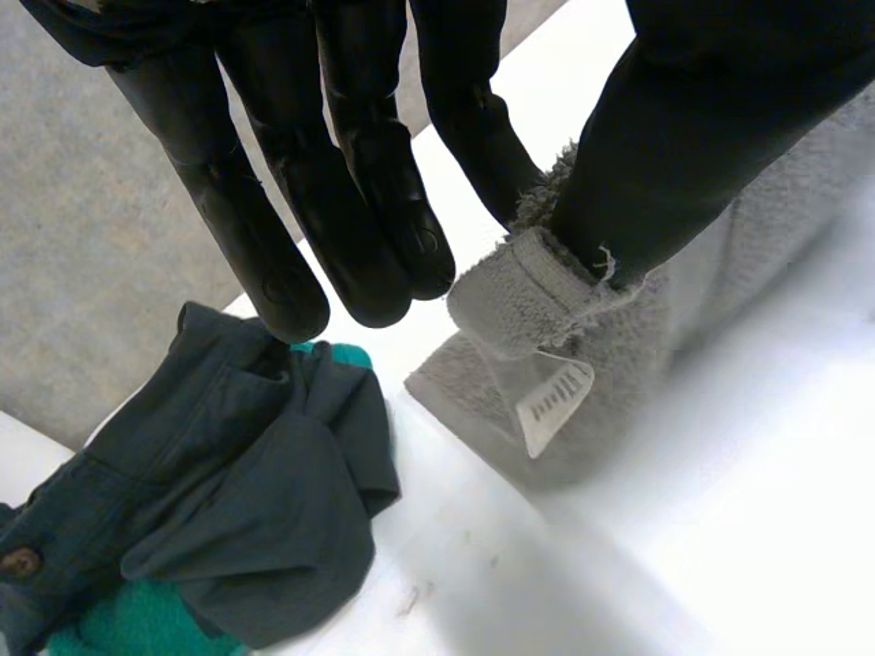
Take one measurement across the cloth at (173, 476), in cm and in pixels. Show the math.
True size ~ 19.9 cm
Edge pixels: (48, 480), (394, 470)
Size in pixels = sqrt((394 - 48)**2 + (480 - 470)**2) = 346 px
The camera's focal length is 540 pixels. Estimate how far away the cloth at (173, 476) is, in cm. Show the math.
Depth = focal length * true size / size in pixels = 540 * 19.9 / 346 = 31.1 cm
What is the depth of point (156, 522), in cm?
32.5
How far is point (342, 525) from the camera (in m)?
0.319
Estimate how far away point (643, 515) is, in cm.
26.8
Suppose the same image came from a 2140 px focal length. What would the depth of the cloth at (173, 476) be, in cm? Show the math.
Depth = focal length * true size / size in pixels = 2140 * 19.9 / 346 = 123.1 cm
